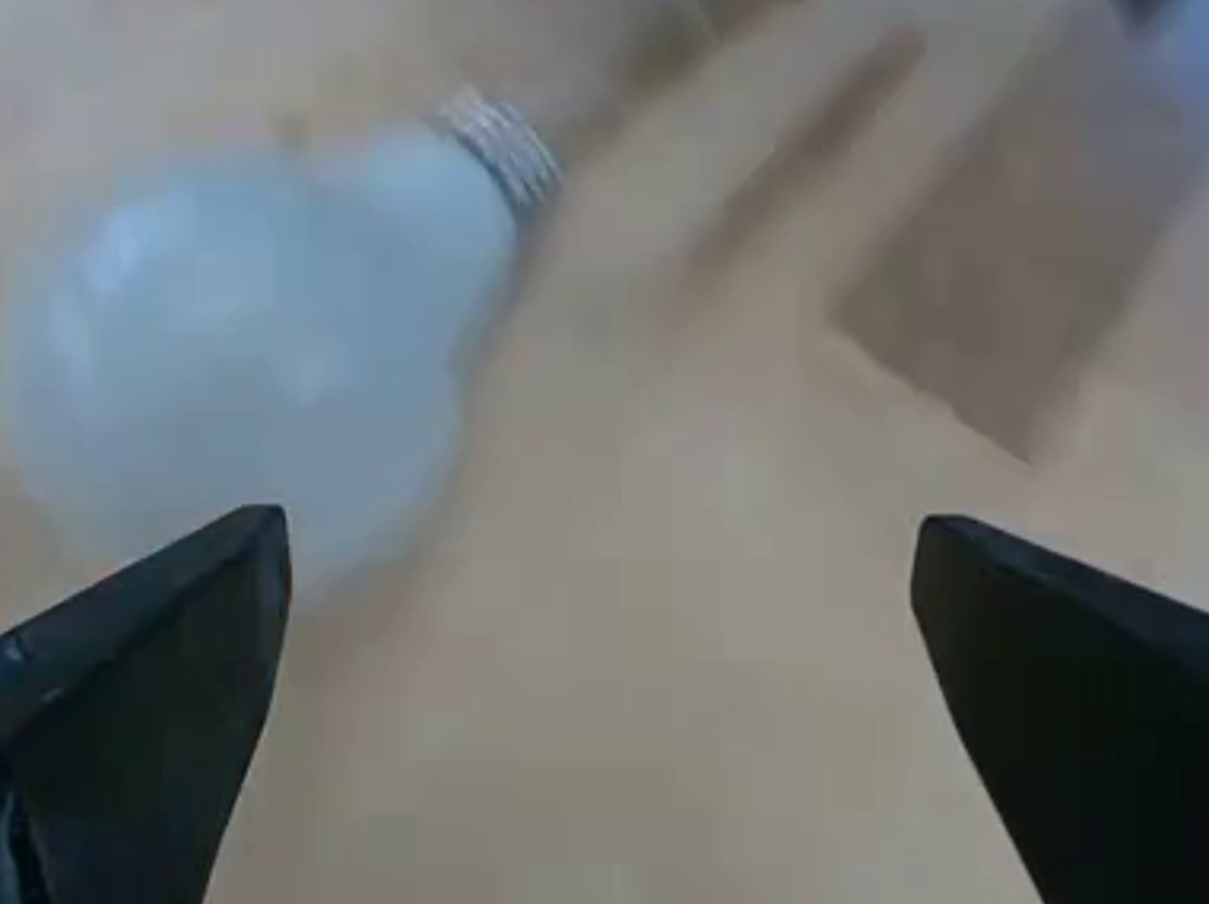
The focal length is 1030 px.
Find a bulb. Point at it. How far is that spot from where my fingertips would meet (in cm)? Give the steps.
Where the fingertips would meet: at (574, 557), depth ≈ 11.0 cm
Bulb: at (249, 318), depth ≈ 18.9 cm
Forward = object depth − fingertip depth = 18.9 − 11.0 = 7.9 cm
Right of the fingertips ≈ -5.2 cm
Down from the fingertips ≈ -3.0 cm
Straight-line distance = √(forward² + right² + down²) = √(7.9² + (-5.2)² + (-3.0)²) = 9.9 cm
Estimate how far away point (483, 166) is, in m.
0.217
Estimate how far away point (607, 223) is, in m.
0.212
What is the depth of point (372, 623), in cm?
15.9
